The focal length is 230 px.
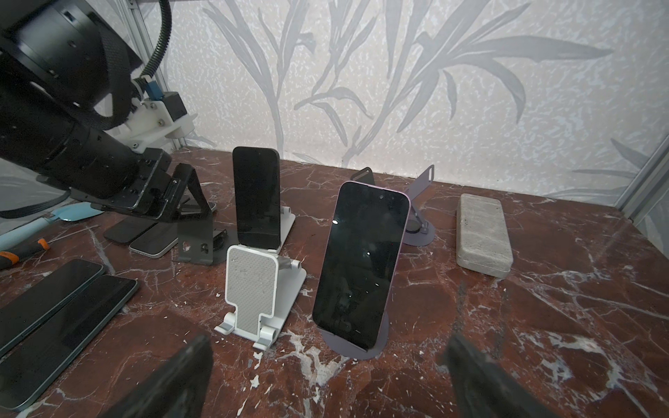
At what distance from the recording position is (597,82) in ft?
1.379

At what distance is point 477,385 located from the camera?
2.97 inches

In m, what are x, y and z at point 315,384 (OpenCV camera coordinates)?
(-0.012, 0.167, 0.243)

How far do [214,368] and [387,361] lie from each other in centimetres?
19.0

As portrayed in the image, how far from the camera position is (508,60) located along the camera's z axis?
0.446 m

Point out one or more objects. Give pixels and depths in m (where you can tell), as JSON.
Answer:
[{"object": "dark phone", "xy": [361, 264], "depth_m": 0.228}, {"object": "purple stand", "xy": [367, 353]}]

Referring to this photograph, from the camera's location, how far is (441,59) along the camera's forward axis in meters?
0.480

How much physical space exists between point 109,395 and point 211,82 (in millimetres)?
693

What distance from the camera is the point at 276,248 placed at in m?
0.373

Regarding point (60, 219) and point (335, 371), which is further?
point (60, 219)

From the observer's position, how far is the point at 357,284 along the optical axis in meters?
0.229

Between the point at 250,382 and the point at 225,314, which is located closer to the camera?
the point at 250,382

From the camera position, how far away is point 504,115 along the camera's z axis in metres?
0.490

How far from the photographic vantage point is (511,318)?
0.962 feet

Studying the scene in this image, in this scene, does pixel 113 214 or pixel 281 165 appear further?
pixel 281 165

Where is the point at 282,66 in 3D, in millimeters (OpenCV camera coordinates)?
(-113, -340, 593)

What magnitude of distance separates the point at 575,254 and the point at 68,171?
64.8cm

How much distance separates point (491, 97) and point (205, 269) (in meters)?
0.620
